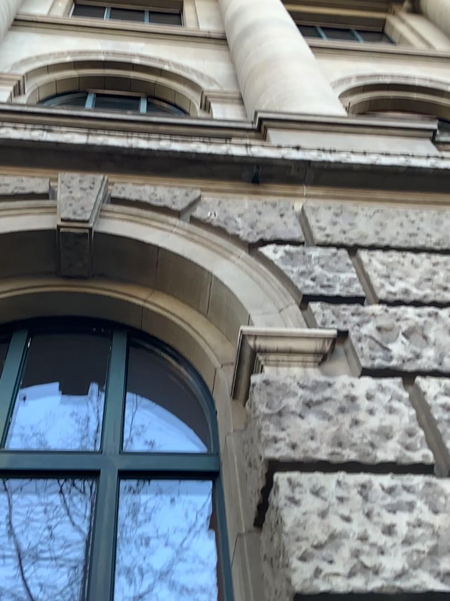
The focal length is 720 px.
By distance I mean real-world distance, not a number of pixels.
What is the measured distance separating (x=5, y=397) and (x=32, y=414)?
0.56m

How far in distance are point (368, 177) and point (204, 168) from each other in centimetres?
108

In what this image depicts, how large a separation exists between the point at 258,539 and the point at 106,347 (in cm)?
180

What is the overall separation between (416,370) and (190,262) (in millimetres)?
1306

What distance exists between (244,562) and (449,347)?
139 centimetres

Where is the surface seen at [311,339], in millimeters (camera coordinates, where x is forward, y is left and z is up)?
(3244, -390, -176)

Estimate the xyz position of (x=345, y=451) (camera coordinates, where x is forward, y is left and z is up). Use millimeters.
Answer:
(2707, -446, -555)

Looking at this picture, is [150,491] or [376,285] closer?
[150,491]

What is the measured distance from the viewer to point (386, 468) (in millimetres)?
2670

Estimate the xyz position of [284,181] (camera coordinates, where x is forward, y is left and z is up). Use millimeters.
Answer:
(4532, -383, 758)

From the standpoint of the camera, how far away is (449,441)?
111 inches

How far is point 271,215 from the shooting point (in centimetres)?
419

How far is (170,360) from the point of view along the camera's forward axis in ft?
13.3

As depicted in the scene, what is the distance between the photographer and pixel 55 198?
4072 mm

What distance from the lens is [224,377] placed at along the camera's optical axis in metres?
3.58

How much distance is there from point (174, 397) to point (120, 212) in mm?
1186

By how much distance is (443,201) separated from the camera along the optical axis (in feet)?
14.8

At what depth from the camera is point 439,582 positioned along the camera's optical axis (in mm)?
2312

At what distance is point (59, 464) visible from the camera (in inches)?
129
